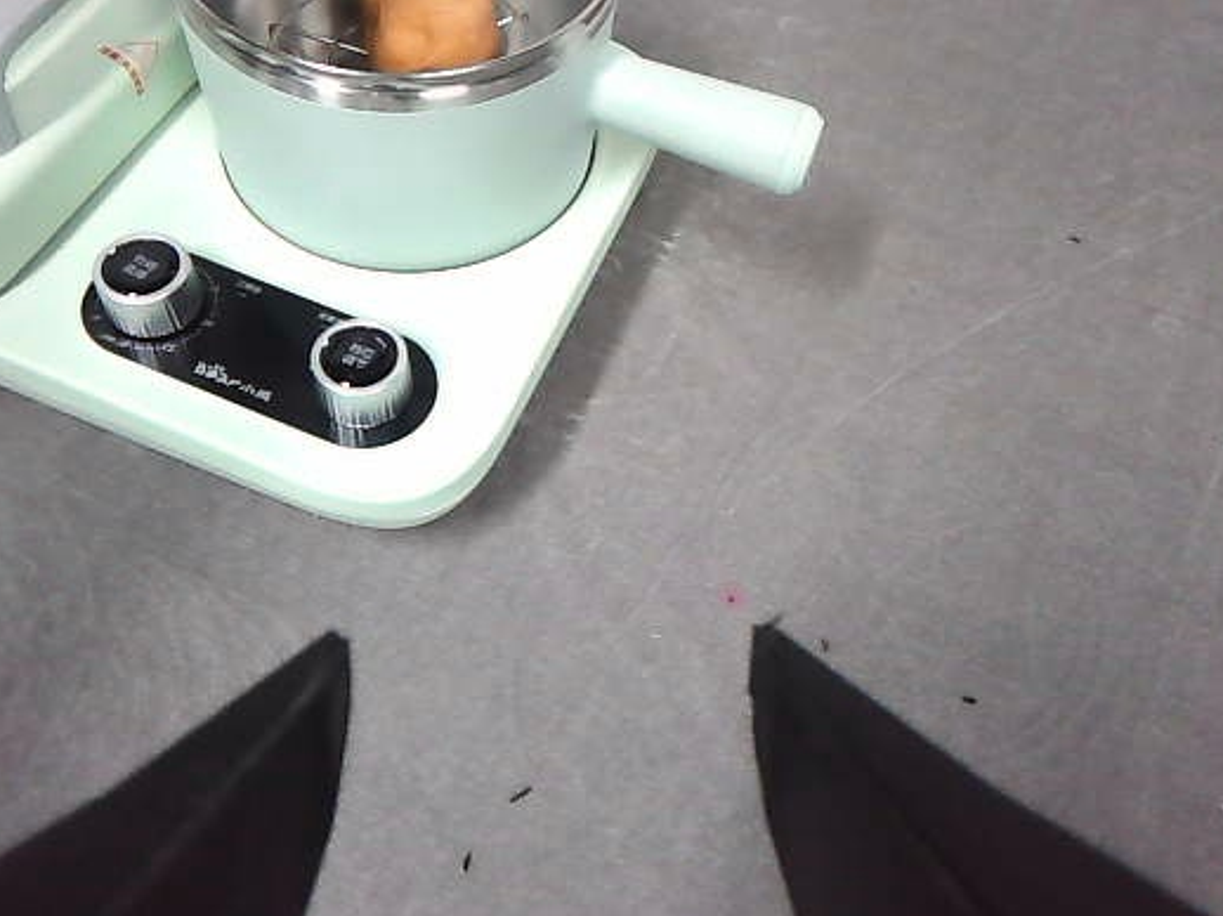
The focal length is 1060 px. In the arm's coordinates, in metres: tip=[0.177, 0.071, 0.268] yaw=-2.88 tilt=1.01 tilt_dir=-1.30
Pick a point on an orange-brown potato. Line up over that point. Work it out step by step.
Orange-brown potato: pixel (430, 1)
Where the gripper would land: below the image
Gap right in the image ≈ -0.043 m
Gap up in the image ≈ 0.281 m
Image right, in the arm's axes = (cos(yaw), sin(yaw)) = (cos(-2.88), sin(-2.88)) = (-0.966, -0.259)
Image up, in the arm's axes = (-sin(yaw), cos(yaw)) = (0.259, -0.966)
Move = gap right × image right + gap up × image up = -0.043 × (-0.966, -0.259) + 0.281 × (0.259, -0.966) = (0.114, -0.260) m
New position = tip + move = (0.177, 0.071) + (0.114, -0.260) = (0.291, -0.189) m
Distance to move = √(0.114² + (-0.260)²) = 0.284 m
Lined up before moving (within 0.02 m)? 0.284 ≥ 0.02, so no
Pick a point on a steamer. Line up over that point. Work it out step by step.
Steamer: pixel (411, 152)
Where the gripper would land: below the image
Gap right in the image ≈ -0.047 m
Gap up in the image ≈ 0.227 m
Image right, in the arm's axes = (cos(yaw), sin(yaw)) = (cos(-2.88), sin(-2.88)) = (-0.966, -0.259)
Image up, in the arm's axes = (-sin(yaw), cos(yaw)) = (0.259, -0.966)
Move = gap right × image right + gap up × image up = -0.047 × (-0.966, -0.259) + 0.227 × (0.259, -0.966) = (0.104, -0.207) m
New position = tip + move = (0.177, 0.071) + (0.104, -0.207) = (0.281, -0.136) m
Distance to move = √(0.104² + (-0.207)²) = 0.232 m
Lined up before moving (within 0.02 m)? 0.232 ≥ 0.02, so no
